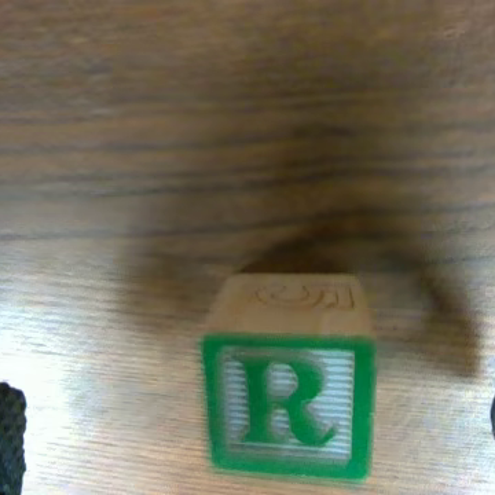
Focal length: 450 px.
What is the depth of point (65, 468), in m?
0.134
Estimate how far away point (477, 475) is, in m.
0.114
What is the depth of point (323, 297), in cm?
9.2
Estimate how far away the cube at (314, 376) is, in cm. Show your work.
Physical size ≈ 3.0 cm
Opposite edges: (205, 376), (374, 376)
Size in pixels = 374 − 205 = 169 px
Depth = focal length × physical size / size in pixels = 450 × 3.0 / 169 = 8.0 cm
